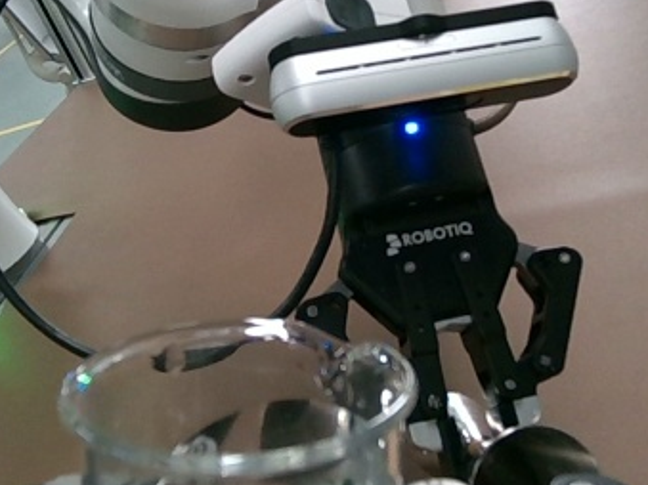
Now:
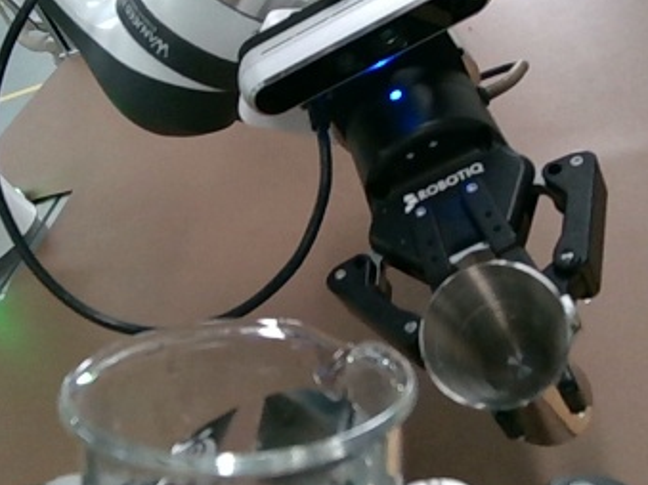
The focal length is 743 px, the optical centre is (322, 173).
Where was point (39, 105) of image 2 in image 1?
[47, 131]
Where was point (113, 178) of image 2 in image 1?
[117, 202]
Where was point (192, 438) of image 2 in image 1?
moved
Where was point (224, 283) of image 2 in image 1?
[222, 308]
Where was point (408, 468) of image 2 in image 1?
out of view
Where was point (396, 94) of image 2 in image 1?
moved
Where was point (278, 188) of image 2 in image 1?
[281, 216]
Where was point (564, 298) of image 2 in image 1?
moved
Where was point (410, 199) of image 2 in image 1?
moved
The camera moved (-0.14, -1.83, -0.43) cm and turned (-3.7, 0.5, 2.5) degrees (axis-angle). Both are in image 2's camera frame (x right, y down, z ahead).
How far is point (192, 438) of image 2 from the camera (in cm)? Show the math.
Match in image 1: it moved, so can't triangulate
Estimated depth ≈ 14.3 cm
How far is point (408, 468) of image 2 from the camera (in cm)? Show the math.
Match in image 1: out of view, so can't triangulate
Estimated depth ≈ 45.3 cm
